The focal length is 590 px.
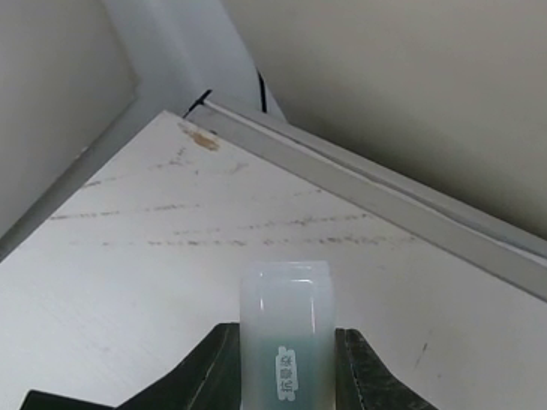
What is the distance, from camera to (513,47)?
0.294 meters

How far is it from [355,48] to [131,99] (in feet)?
0.903

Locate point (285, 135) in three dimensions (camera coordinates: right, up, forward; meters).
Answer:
(0.010, 0.054, 0.477)

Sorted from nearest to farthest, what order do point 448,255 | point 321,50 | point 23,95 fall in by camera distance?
point 448,255
point 321,50
point 23,95

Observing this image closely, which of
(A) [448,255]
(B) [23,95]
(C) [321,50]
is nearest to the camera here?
(A) [448,255]

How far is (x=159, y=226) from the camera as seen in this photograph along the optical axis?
0.429 meters

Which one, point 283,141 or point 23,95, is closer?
point 283,141

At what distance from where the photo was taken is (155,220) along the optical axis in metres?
0.434

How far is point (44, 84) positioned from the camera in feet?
1.695

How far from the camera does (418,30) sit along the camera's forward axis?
13.34 inches

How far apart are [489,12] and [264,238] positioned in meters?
0.196

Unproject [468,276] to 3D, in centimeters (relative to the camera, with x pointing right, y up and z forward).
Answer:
(12.0, -4.3, 35.1)

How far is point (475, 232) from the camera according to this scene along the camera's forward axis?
1.261ft

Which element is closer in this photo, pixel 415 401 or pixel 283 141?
pixel 415 401

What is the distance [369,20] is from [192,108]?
204mm

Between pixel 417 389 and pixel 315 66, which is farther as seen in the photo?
pixel 315 66

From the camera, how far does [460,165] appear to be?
1.319 ft

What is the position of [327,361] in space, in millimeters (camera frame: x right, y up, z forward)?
(13, -38, 140)

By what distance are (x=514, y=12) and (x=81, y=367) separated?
319mm

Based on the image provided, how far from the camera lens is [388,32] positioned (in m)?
0.360

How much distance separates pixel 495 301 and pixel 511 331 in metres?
0.021

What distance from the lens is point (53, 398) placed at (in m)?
0.217

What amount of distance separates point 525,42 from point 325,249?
0.560ft
